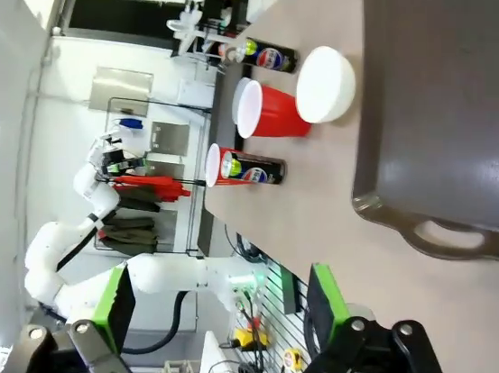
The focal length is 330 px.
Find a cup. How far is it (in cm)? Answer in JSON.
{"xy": [267, 113], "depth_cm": 50.2}
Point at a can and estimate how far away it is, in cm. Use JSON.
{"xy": [243, 167], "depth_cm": 58.7}
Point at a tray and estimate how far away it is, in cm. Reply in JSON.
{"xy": [428, 159], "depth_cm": 29.3}
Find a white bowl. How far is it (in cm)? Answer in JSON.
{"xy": [328, 84], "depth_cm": 43.5}
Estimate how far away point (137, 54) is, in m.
3.925
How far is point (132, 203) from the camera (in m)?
4.137
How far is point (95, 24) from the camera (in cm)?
374.9
